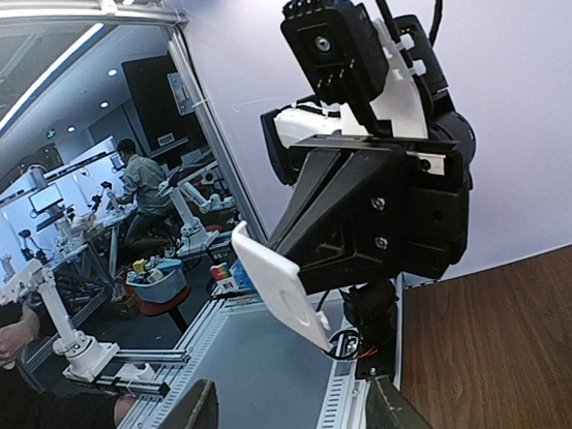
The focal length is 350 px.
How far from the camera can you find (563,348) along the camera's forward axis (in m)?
0.397

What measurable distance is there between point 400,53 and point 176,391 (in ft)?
2.537

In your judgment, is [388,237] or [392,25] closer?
[392,25]

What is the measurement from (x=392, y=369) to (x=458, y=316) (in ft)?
0.552

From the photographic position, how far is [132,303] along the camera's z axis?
9.959 feet

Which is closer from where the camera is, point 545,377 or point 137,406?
point 545,377

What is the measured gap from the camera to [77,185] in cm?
328.9

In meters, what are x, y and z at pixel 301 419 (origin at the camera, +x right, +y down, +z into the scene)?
(0.026, 0.338, 0.513)

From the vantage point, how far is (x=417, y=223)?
165 mm

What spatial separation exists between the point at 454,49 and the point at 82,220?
3479mm

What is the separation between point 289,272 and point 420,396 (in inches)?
19.29

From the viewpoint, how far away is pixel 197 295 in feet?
7.112

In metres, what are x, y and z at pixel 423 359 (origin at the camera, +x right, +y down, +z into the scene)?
(0.234, 0.247, 0.533)

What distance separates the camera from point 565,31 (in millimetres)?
475

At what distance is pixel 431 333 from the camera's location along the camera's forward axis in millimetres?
579

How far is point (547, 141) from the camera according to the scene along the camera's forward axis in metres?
0.573

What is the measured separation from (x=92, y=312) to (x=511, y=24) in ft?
12.593

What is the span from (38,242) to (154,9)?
321.9 cm

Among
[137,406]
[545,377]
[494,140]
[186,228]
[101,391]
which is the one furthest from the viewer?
[186,228]

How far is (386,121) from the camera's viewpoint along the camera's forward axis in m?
0.171

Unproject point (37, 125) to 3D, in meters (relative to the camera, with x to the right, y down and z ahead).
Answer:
(-3.383, -1.199, 3.850)

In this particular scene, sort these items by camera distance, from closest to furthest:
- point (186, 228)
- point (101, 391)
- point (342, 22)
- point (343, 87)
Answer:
point (342, 22) → point (343, 87) → point (101, 391) → point (186, 228)

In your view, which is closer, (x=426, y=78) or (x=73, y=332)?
(x=426, y=78)
